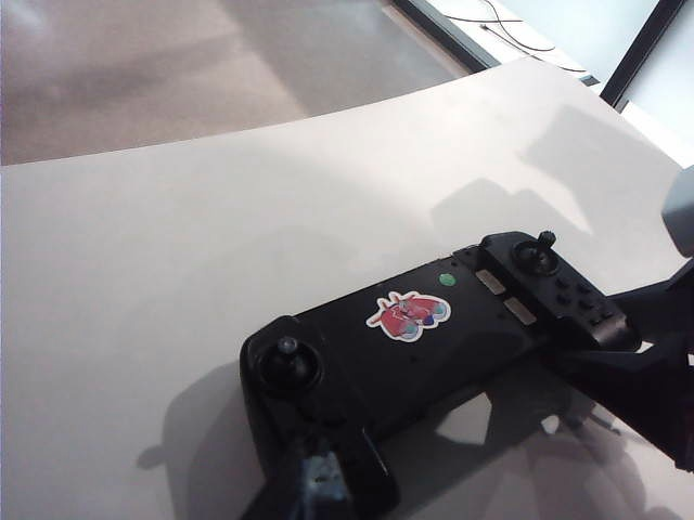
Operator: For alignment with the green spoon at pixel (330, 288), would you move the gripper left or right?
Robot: No green spoon in view, so I can't say.
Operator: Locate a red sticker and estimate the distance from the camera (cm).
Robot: (409, 316), 28 cm
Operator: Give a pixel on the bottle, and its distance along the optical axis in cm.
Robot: I can't find the bottle in this picture.
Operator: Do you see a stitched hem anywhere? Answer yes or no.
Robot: No.
